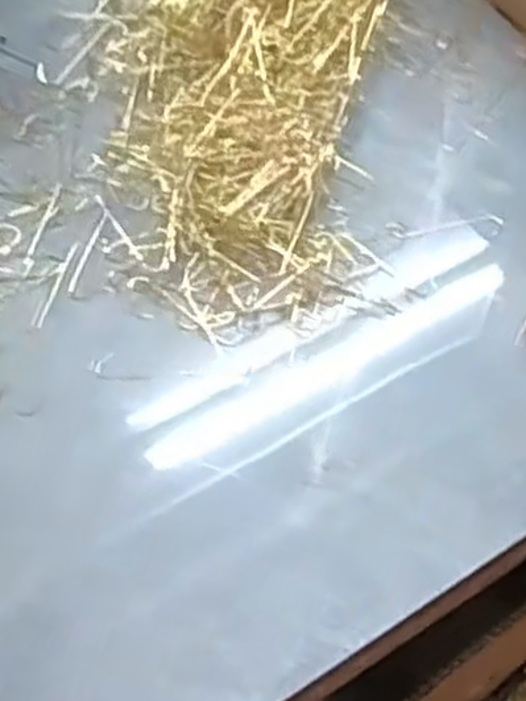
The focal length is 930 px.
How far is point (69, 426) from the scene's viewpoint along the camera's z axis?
0.457 metres

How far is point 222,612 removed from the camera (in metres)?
0.406

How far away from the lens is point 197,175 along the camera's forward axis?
510mm

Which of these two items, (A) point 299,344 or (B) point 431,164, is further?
(B) point 431,164

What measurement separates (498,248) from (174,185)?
0.176m

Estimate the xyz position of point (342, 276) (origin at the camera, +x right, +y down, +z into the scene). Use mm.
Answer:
(43, -38, 512)

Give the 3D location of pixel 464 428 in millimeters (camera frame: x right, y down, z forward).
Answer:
(101, 39, 461)

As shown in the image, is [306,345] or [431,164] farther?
[431,164]

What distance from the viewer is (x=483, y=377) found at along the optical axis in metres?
0.476

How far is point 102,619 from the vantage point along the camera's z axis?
0.401 m

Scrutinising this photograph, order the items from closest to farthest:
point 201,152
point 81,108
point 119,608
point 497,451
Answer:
point 119,608 < point 497,451 < point 201,152 < point 81,108

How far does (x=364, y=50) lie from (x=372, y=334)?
165 mm

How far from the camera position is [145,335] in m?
0.482

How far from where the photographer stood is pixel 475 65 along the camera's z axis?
0.612 meters

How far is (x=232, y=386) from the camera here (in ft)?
1.548

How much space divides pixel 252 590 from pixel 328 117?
0.263 m

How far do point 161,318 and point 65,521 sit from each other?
11.8 centimetres

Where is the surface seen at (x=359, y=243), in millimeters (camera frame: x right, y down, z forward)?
(53, -57, 522)

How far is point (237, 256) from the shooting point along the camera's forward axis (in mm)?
502

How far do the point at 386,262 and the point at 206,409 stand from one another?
0.133 m

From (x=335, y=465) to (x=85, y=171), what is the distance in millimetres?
222

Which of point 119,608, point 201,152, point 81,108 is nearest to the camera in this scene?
point 119,608
